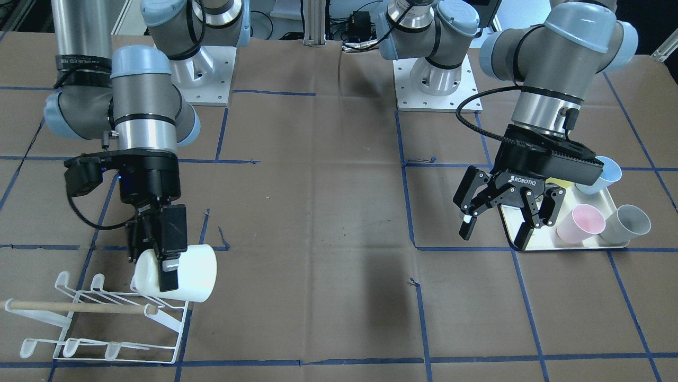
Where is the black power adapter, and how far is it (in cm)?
(359, 20), 223.5 cm
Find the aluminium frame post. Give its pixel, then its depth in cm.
(314, 10), 109.0 cm
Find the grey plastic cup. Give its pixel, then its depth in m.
(626, 223), 0.879 m
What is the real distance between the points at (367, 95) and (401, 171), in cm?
27.2
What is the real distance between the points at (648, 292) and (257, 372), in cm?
87.9
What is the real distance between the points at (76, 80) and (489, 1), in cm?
210.7
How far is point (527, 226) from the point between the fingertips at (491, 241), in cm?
5.5
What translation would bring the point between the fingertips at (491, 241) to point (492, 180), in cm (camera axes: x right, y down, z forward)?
-1.6, -8.9, -4.4
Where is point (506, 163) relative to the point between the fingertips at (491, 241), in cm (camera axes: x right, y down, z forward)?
-0.4, -11.2, -5.7
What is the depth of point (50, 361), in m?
0.71
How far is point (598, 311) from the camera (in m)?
0.81
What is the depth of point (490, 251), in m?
0.87
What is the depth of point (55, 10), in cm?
55.2
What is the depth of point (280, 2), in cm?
235.6
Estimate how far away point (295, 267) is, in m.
0.83
